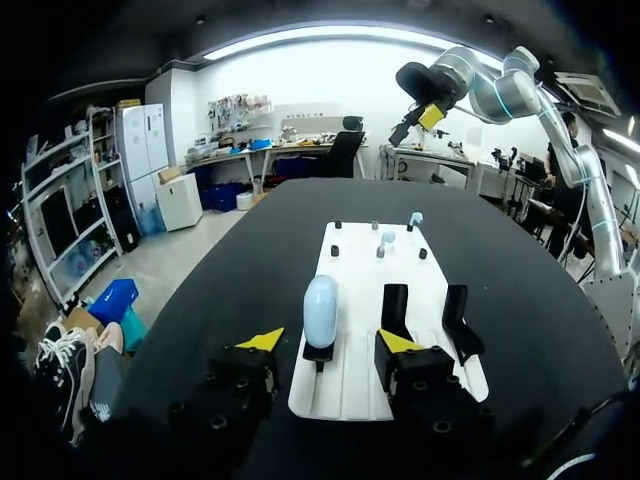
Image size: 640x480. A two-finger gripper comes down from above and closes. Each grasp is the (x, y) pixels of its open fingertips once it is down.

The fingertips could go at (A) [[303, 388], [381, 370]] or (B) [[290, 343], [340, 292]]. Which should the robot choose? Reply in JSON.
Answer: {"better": "B", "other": "misses"}

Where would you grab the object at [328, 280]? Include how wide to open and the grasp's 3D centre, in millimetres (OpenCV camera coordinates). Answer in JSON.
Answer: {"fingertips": [[292, 323], [352, 326]], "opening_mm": 46, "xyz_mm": [-10, 56, 153]}

